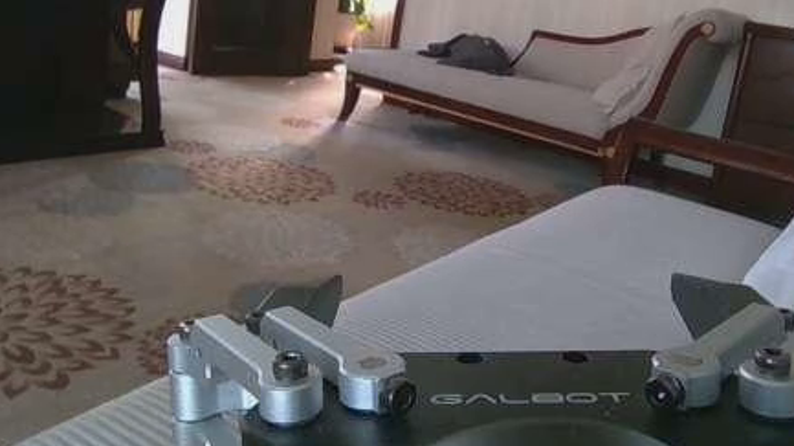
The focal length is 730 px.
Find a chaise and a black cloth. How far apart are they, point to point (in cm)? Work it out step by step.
Chaise: pixel (569, 96), depth ≈ 334.1 cm
Black cloth: pixel (468, 50), depth ≈ 391.0 cm
Gap across the image ≈ 53.7 cm
Depth gap = 391.0 − 334.1 = 56.9 cm
Total distance = √(gap across the image² + depth gap²) = √(53.7² + 56.9²) = 78.2 cm
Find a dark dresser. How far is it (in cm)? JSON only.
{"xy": [19, 22], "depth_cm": 263.0}
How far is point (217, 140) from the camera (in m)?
3.144
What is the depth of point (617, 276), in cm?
110.6
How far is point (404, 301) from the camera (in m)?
0.913
